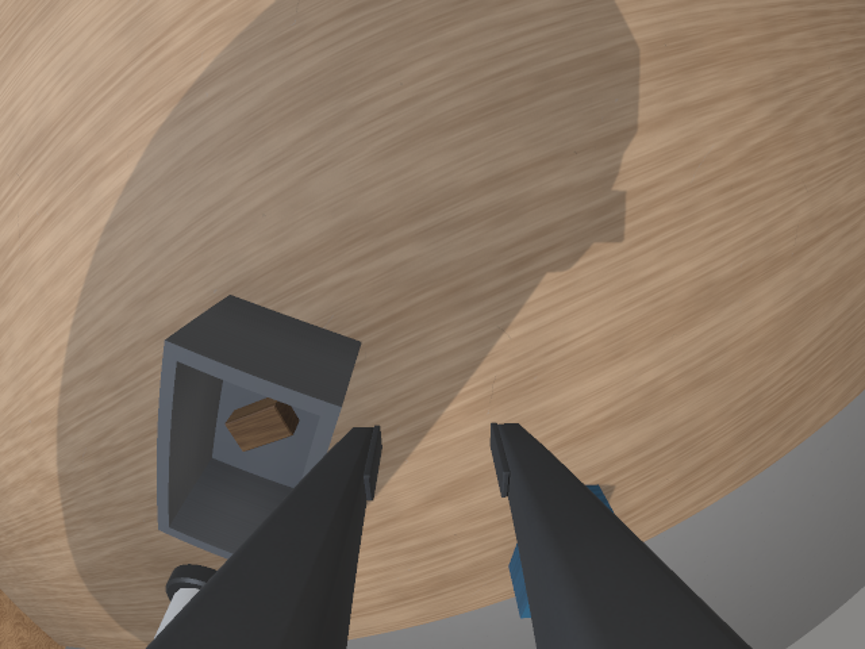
The lateral offset of the bin at (198, 406) from the gripper fingertips is 125 millimeters to the left.
In the photo, the block at (262, 423) is found to the left of the gripper.
Right now, the surface at (502, 380) is 138 millimeters from the gripper tips.
Depth-wise, along the approach, the block at (262, 423) lies in front of the fingers by 99 millimeters.
Measured left/right from the fingertips, the surface at (342, 262) sits 48 millimeters to the left.
In the pointing direction, the distance still to close between the jaws and the bin at (198, 406) is 79 millimeters.
To be in line with the surface at (800, 72), the fingertips should slide 261 millimeters to the right.
